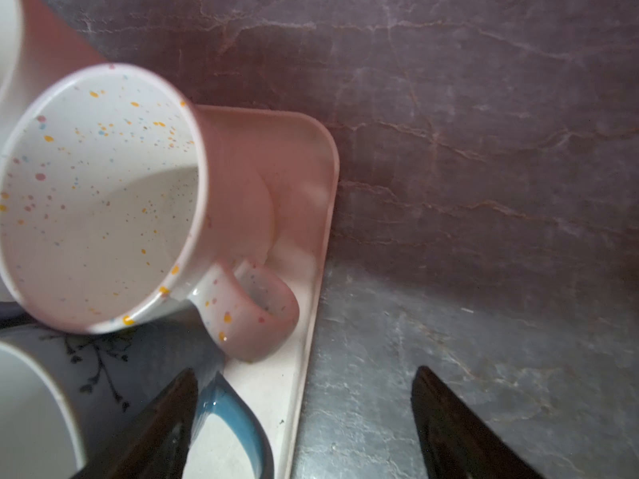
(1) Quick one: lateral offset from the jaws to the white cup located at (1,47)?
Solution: Left by 11.4 cm
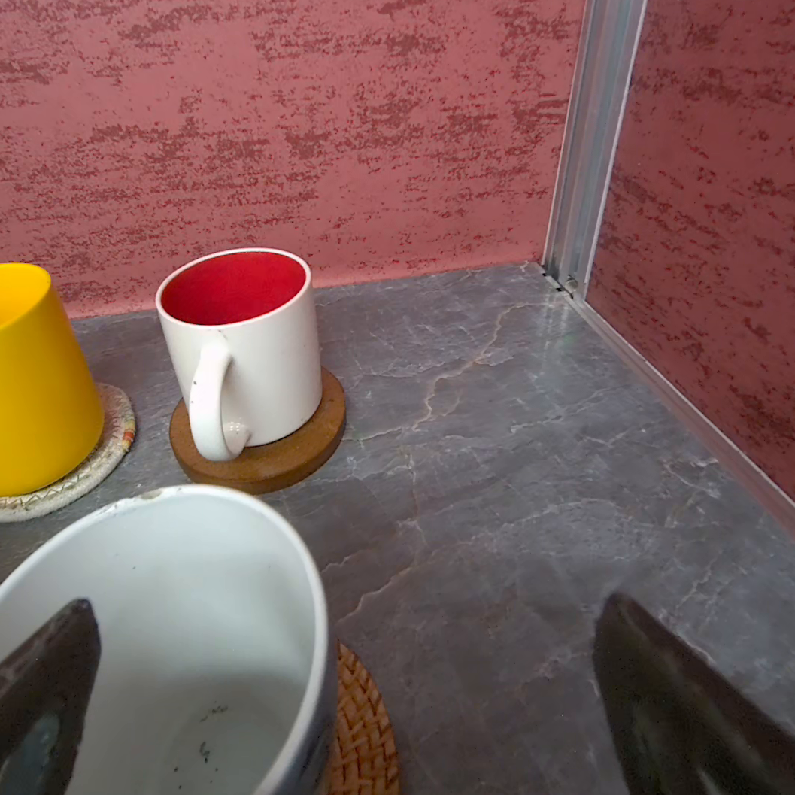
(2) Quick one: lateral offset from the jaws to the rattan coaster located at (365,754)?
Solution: Right by 1.1 cm
